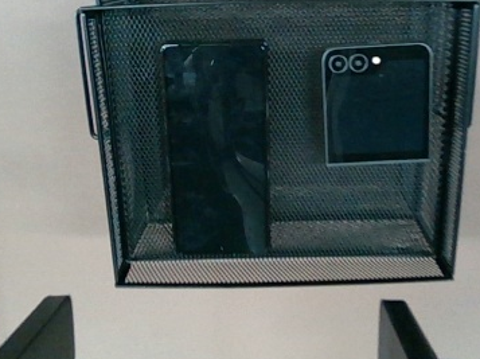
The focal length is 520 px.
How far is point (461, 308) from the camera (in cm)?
55.5
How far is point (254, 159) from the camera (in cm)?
36.2
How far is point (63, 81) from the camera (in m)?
0.489
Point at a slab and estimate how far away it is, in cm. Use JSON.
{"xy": [215, 145], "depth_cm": 36.0}
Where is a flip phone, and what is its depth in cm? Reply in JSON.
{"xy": [378, 104], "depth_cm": 34.7}
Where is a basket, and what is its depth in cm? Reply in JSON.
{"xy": [277, 8], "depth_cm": 34.1}
